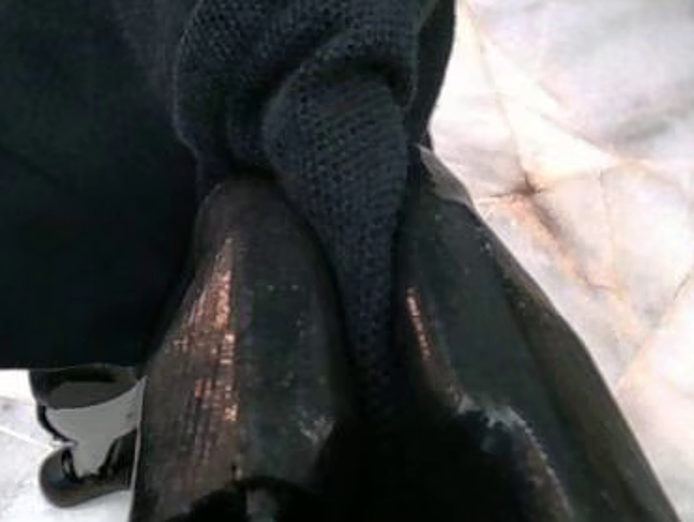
Between the point at 370,246 and the point at 484,96, which is further from where the shot was taken?
1) the point at 370,246
2) the point at 484,96
2)

Does the point at 571,175 or the point at 79,509 sit farther from the camera?
1) the point at 571,175
2) the point at 79,509
1)

Find the depth of the point at 312,119.
1) 10.6 cm
2) 6.8 cm
3) 4.4 cm
2)

How far into the scene is the point at 655,408, counting from the camera?
1) 409.7 cm
2) 85.8 cm
3) 187.5 cm
2)

Depth of the point at 646,252 from the viewer?
1) 61.7 cm
2) 94.6 cm
3) 40.2 cm
2)

